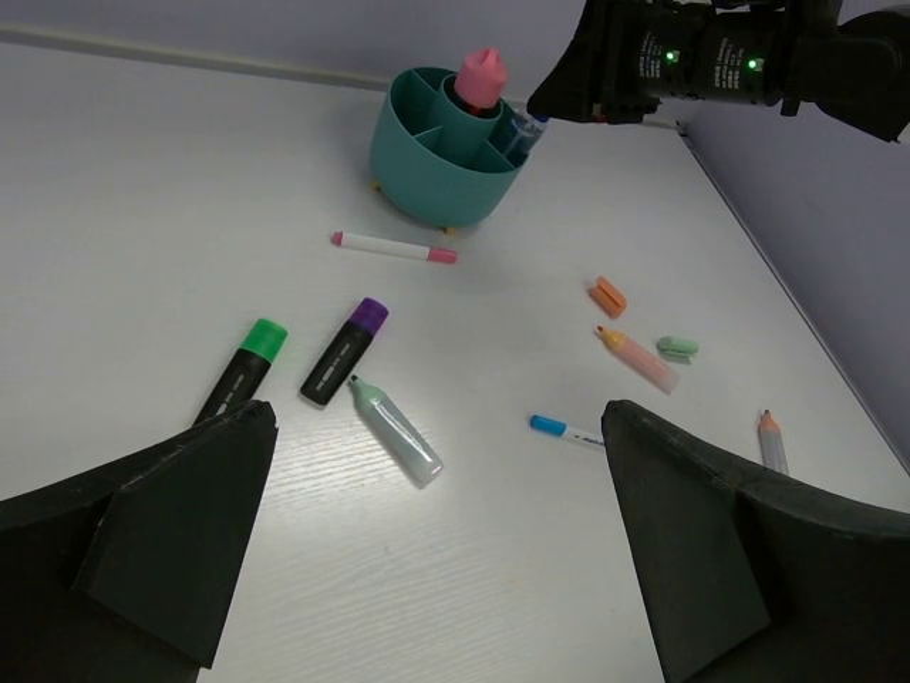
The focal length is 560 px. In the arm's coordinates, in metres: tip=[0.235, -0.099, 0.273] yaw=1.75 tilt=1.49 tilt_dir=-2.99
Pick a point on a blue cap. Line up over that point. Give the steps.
Blue cap: at (542, 423)
Going straight down, the gripper lands at: (295, 590)
Gap right in the picture: about 0.188 m
Gap up in the picture: about 0.151 m
Picture right, in the arm's axes = (cos(yaw), sin(yaw)) = (cos(1.75), sin(1.75)) = (-0.178, 0.984)
Picture up, in the arm's axes = (-sin(yaw), cos(yaw)) = (-0.984, -0.178)
Move = gap right * picture right + gap up * picture up = 0.188 * (-0.178, 0.984) + 0.151 * (-0.984, -0.178) = (-0.182, 0.158) m
New position = tip + move = (0.235, -0.099) + (-0.182, 0.158) = (0.053, 0.059) m
Length of the move = sqrt((-0.182)^2 + 0.158^2) = 0.241 m
Lined up before the move (within 0.02 m)? 0.241 >= 0.02, so no
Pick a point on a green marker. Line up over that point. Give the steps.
Green marker: at (245, 373)
Going straight down, the gripper lands at: (295, 590)
Gap right in the picture: about -0.060 m
Gap up in the picture: about 0.139 m
Picture right, in the arm's axes = (cos(yaw), sin(yaw)) = (cos(1.75), sin(1.75)) = (-0.178, 0.984)
Picture up, in the arm's axes = (-sin(yaw), cos(yaw)) = (-0.984, -0.178)
Move = gap right * picture right + gap up * picture up = -0.060 * (-0.178, 0.984) + 0.139 * (-0.984, -0.178) = (-0.126, -0.084) m
New position = tip + move = (0.235, -0.099) + (-0.126, -0.084) = (0.109, -0.183) m
Length of the move = sqrt((-0.126)^2 + (-0.084)^2) = 0.151 m
Lined up before the move (within 0.02 m)? 0.151 >= 0.02, so no
